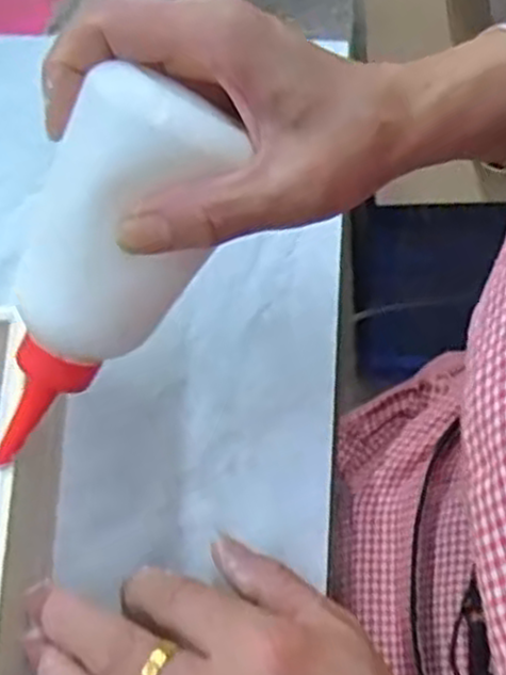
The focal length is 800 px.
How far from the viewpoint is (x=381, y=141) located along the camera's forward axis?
28.6 centimetres

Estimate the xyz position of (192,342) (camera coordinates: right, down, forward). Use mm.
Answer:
(-29, 3, 410)

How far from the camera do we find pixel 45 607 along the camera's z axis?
309mm

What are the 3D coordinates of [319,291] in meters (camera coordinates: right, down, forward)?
(0.036, -0.024, 0.416)

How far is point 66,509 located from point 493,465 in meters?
0.25

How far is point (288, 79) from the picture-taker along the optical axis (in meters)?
0.27

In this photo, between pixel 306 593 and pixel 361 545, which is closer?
pixel 306 593

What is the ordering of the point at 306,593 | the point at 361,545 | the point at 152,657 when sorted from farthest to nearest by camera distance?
the point at 361,545 → the point at 306,593 → the point at 152,657

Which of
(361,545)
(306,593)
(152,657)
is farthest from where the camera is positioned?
(361,545)

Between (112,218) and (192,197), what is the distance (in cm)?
2.7

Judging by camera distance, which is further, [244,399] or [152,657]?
[244,399]

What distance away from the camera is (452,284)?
3.244ft

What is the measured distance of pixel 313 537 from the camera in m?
0.36

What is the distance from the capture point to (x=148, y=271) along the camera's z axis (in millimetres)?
291

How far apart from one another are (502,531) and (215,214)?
14.2 centimetres

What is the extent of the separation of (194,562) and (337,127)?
0.20 metres

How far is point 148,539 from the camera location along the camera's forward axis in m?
0.37

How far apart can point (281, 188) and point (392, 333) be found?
905mm

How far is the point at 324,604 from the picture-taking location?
1.037ft

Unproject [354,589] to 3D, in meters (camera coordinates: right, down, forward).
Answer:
(0.049, 0.119, 0.372)

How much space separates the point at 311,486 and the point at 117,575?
94mm

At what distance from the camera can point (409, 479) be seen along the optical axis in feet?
1.24
